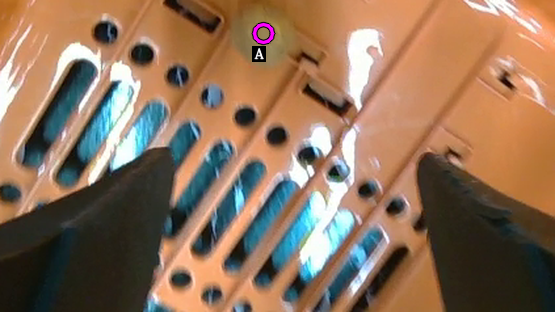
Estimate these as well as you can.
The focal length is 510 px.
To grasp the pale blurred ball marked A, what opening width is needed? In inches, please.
1.0 inches or so.
